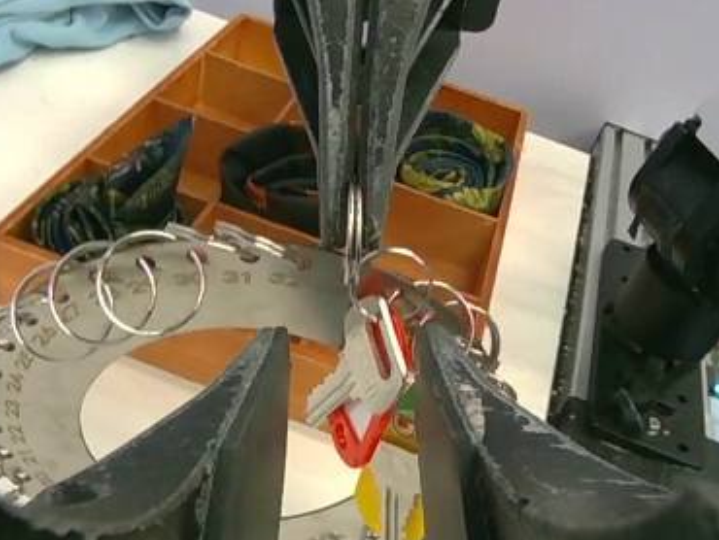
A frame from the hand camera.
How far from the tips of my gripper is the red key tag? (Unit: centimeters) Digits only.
3.6
